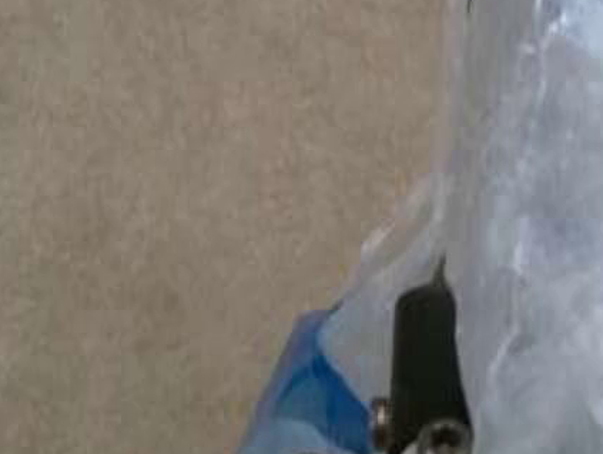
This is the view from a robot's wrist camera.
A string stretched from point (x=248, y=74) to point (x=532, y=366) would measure 46.8 cm.
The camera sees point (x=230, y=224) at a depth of 49.1 cm.
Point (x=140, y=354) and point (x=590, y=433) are 39.8 cm apart.
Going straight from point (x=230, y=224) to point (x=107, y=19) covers 16.1 cm.
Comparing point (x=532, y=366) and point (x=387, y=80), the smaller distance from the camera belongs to point (x=532, y=366).
